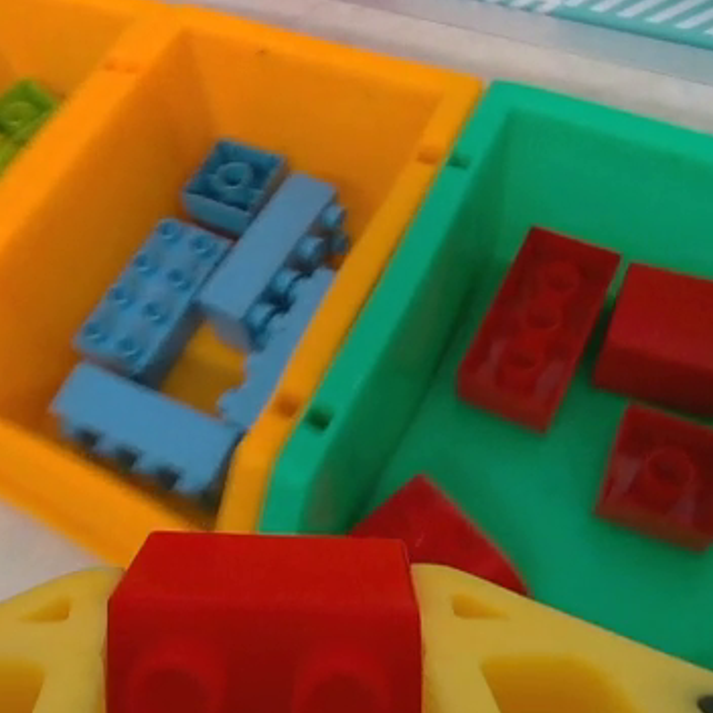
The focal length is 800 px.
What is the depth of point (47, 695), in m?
0.07
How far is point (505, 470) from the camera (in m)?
0.26
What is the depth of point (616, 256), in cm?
25.9
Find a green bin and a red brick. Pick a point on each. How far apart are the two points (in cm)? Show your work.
Green bin: pixel (635, 130), depth ≈ 22.5 cm
Red brick: pixel (260, 626), depth ≈ 6.7 cm
Offset in the image plane ≈ 13.4 cm
Depth offset = 22.5 − 6.7 = 15.8 cm
Total distance = √(offset in the image plane² + depth offset²) = √(13.4² + 15.8²) = 20.7 cm
